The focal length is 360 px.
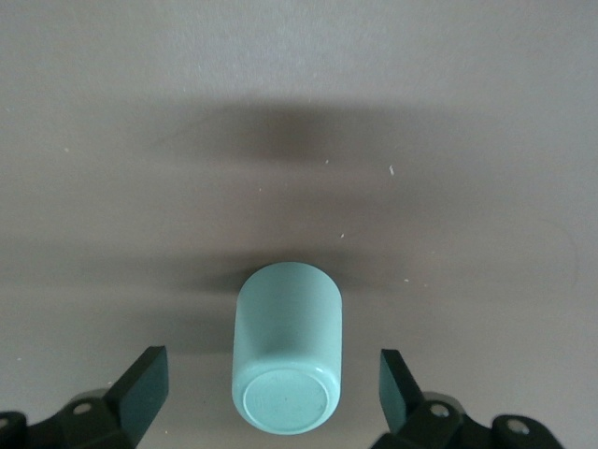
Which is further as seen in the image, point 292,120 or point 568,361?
point 568,361

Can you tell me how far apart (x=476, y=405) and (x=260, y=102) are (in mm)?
290

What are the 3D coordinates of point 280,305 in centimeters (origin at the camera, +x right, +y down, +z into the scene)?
(-1.2, 4.6, 21.1)

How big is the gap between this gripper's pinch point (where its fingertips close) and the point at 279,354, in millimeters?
14

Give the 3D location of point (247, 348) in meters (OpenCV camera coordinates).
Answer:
(-0.029, 0.065, 0.192)

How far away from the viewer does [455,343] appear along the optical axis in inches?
10.73

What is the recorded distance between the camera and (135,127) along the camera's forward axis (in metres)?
0.21

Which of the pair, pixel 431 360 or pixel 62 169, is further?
pixel 431 360

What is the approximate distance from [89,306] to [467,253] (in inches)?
10.53

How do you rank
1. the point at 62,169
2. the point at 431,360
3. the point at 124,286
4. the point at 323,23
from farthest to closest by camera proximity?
the point at 431,360 > the point at 124,286 > the point at 62,169 > the point at 323,23

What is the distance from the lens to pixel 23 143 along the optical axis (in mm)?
213

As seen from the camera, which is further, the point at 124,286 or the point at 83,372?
the point at 83,372

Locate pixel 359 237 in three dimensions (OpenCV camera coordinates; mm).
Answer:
(38, 7, 239)

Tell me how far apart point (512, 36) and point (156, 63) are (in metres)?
0.20

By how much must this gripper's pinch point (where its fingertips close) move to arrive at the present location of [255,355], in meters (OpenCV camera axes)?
(-0.012, 0.006, 0.018)

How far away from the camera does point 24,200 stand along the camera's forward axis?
0.23 m

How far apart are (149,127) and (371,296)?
0.596ft

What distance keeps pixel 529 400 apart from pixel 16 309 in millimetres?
403

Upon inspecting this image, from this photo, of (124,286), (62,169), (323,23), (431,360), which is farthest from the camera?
(431,360)

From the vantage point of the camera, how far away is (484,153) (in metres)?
0.22

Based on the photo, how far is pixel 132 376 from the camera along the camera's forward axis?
12.4 centimetres

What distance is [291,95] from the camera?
0.674 feet

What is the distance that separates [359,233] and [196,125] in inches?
4.75

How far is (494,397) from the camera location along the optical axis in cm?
29.4

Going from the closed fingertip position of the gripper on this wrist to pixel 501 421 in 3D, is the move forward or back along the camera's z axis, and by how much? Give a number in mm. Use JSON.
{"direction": "back", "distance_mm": 64}

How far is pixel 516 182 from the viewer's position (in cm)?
22.6

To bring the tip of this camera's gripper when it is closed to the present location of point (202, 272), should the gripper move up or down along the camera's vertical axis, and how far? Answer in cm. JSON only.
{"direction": "up", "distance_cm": 2.8}
